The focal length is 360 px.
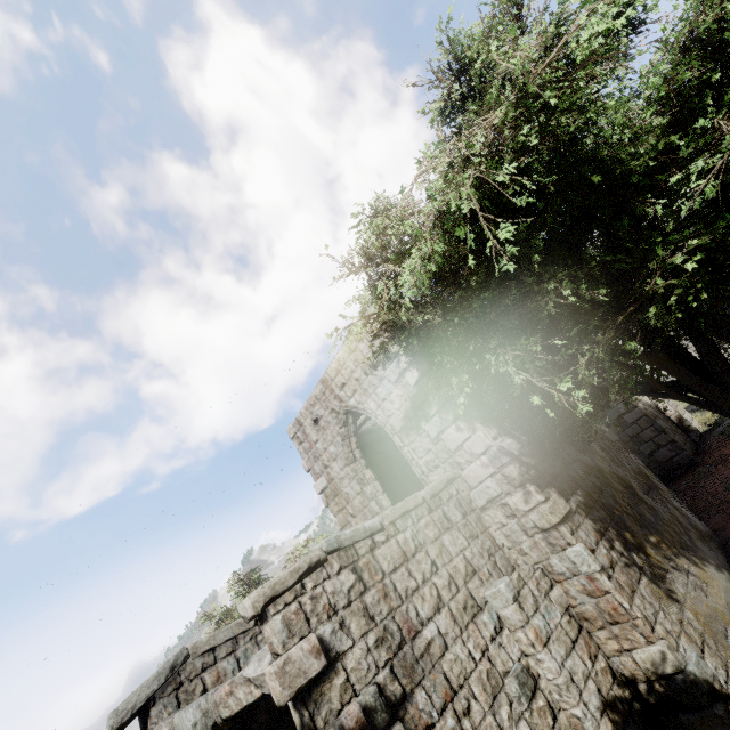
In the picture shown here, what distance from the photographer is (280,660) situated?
4.19 m

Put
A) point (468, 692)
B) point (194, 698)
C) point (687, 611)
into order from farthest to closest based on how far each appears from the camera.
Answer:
point (687, 611), point (194, 698), point (468, 692)

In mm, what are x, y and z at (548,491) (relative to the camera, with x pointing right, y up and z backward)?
(3583, -2467, -7145)

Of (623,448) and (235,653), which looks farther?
(623,448)

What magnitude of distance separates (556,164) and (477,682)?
7.34 metres

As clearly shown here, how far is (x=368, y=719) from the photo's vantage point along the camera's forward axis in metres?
4.24

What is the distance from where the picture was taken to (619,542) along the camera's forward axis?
7141 mm

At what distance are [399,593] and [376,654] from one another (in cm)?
89

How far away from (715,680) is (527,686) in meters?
3.15

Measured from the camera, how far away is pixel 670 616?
6.32 metres

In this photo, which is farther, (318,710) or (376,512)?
(376,512)

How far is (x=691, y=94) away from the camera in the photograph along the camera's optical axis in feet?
12.6

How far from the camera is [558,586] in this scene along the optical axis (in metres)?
6.68

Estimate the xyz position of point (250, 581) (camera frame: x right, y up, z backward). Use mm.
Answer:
(-4743, -8943, -15102)

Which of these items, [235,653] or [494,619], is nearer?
[494,619]

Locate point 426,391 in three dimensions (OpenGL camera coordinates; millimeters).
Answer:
(1388, -610, -8305)

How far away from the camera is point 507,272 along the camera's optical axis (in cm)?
624

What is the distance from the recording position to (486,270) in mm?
6504

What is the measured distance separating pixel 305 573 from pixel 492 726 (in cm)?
322

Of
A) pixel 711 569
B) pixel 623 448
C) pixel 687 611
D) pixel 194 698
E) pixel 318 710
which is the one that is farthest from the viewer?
pixel 623 448

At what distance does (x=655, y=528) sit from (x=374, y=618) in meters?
7.08

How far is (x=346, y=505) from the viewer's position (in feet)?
35.2

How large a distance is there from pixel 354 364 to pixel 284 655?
6702mm
